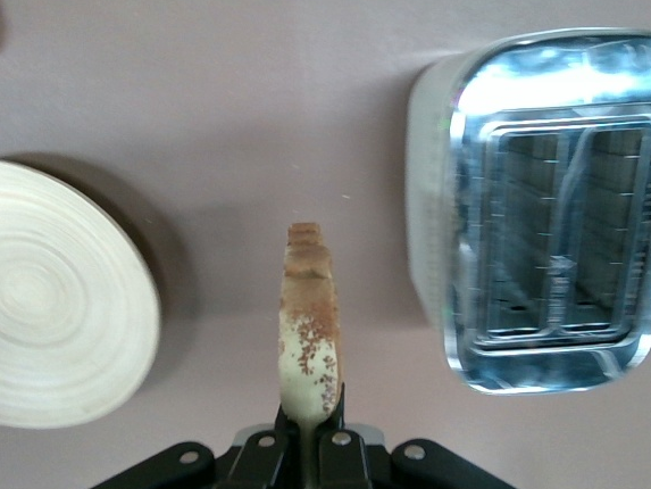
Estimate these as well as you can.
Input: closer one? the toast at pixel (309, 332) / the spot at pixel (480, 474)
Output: the spot at pixel (480, 474)
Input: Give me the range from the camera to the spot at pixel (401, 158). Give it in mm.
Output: about 446 mm
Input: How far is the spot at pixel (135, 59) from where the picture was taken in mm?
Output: about 423 mm
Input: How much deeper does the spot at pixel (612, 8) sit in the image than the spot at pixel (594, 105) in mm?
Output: about 145 mm
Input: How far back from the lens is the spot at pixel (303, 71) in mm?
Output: about 422 mm
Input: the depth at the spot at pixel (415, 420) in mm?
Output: about 550 mm
